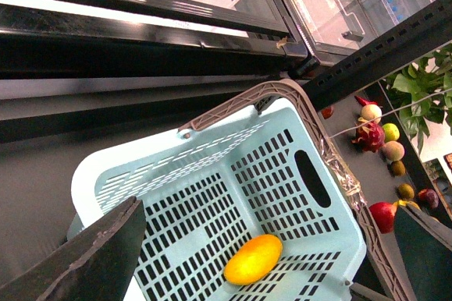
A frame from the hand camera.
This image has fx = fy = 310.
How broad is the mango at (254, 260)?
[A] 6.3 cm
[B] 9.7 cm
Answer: A
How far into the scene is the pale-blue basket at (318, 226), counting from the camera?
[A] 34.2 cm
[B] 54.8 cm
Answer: B
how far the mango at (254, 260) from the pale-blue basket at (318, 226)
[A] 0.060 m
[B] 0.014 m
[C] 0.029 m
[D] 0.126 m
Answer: D
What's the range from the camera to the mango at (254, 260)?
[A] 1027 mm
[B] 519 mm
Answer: B
